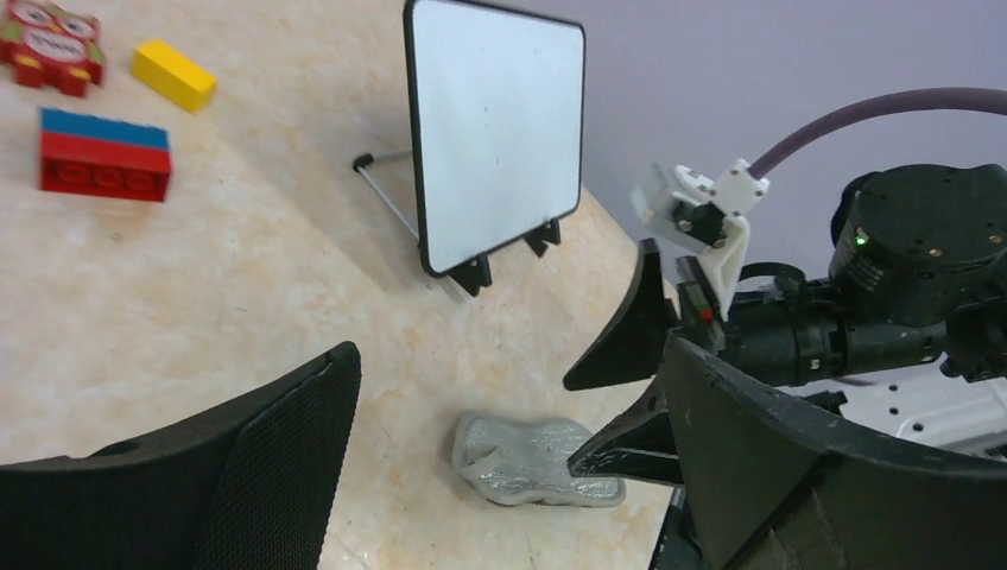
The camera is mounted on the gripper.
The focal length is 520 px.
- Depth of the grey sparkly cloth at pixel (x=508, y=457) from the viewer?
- 39.0 cm, roughly.
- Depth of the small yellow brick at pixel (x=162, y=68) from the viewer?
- 37.8 cm, roughly.
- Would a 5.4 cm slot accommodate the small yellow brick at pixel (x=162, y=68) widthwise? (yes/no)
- Yes
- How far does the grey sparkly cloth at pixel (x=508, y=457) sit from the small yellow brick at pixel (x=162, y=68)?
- It comes to 39.1 cm.
